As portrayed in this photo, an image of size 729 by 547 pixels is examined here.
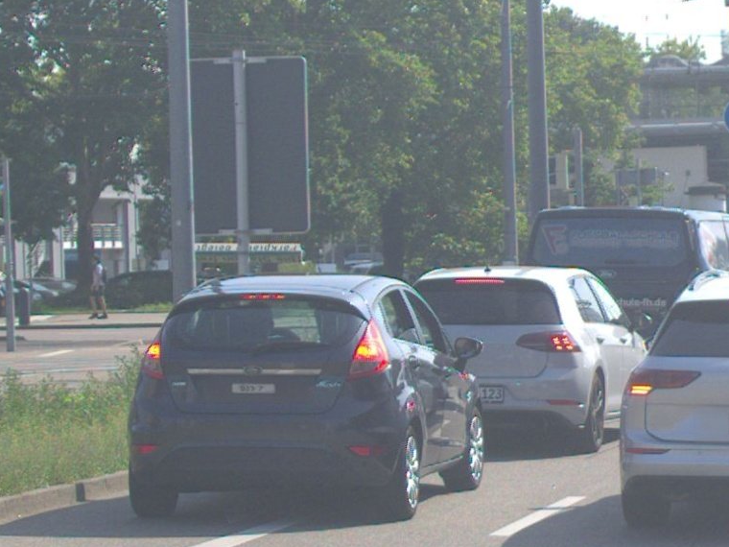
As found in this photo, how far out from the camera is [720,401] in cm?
1772

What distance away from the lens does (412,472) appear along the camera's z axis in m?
18.9

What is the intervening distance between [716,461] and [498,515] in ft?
7.61

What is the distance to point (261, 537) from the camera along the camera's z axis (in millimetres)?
18219

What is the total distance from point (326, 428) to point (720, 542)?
2.48 meters

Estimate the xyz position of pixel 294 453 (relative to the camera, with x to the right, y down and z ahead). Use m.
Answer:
(-0.40, 1.02, 18.78)

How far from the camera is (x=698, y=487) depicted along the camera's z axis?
58.3 feet

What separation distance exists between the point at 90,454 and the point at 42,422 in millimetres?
2040

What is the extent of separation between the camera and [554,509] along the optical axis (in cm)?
2011

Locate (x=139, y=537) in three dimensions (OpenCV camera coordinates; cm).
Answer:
(-123, 144, 1812)

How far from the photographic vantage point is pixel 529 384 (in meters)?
24.9

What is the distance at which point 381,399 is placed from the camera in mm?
18851

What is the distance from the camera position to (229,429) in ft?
62.2

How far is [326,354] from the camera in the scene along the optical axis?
18.9 m

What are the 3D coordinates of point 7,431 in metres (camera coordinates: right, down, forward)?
(-2.35, 1.03, 21.80)
